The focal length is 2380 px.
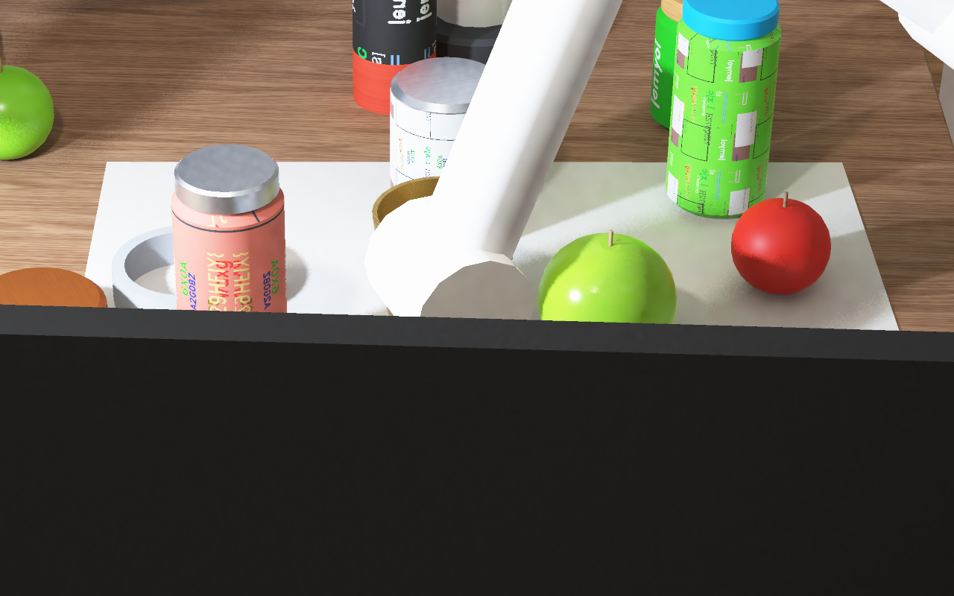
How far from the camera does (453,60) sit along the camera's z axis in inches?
60.77

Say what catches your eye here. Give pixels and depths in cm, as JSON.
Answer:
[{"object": "jar", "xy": [722, 105], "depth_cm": 154.5}]

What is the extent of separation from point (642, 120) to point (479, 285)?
541 millimetres

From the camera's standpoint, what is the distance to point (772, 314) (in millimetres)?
1498

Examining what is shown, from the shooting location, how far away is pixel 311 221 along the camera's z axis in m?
1.58

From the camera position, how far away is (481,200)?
1.19 metres

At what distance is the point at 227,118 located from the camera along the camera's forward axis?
1705 millimetres

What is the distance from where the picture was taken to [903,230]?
159.1 cm

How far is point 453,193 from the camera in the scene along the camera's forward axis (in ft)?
3.94

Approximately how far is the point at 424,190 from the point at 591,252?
11.1 centimetres

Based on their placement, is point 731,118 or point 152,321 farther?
point 731,118

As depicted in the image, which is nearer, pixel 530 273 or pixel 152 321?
pixel 152 321

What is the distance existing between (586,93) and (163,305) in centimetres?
42.9

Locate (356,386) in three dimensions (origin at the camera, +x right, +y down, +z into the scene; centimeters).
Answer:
(-4.5, 3.3, 88.4)

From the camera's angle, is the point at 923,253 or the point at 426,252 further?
the point at 923,253

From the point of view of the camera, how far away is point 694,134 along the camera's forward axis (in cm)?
156.4

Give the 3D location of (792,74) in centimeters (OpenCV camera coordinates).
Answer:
(23.6, -16.7, 178.1)
